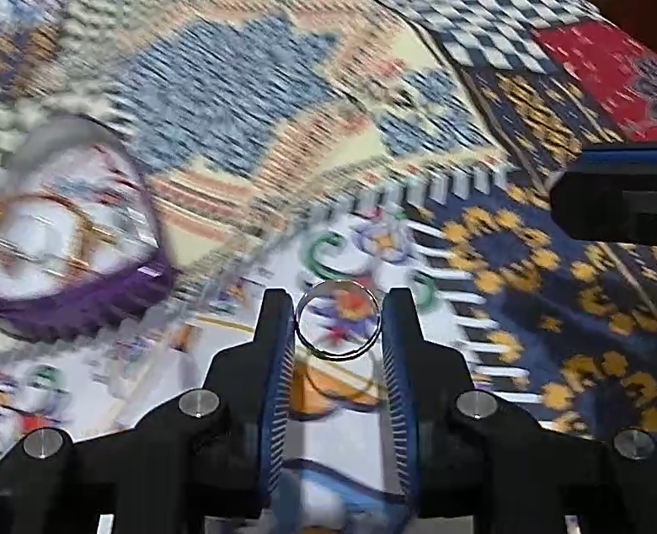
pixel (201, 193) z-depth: 23.5 cm
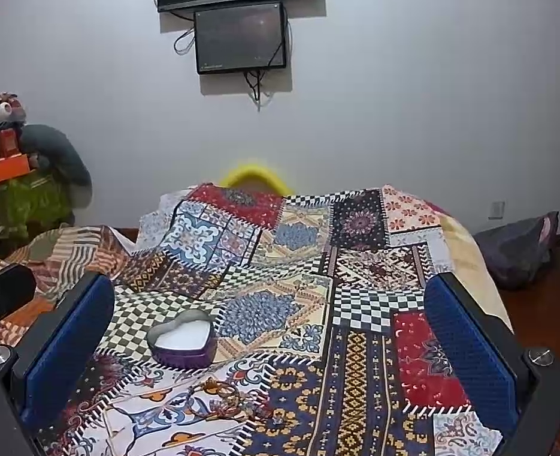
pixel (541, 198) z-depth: 161.1 cm
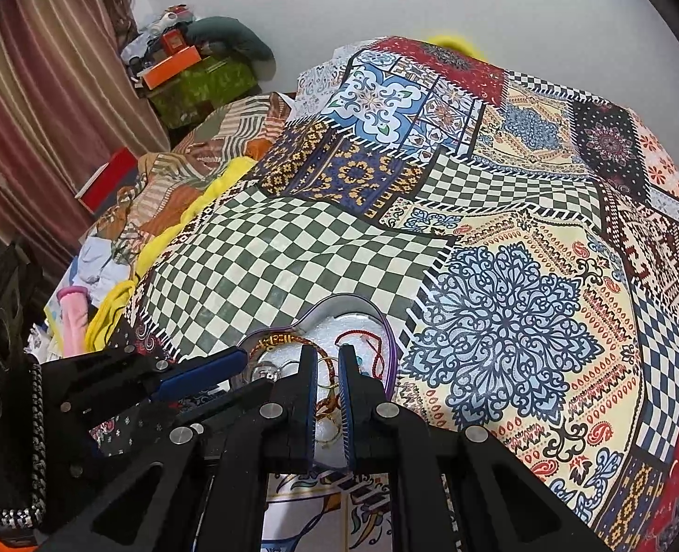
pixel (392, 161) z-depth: 32.4 cm
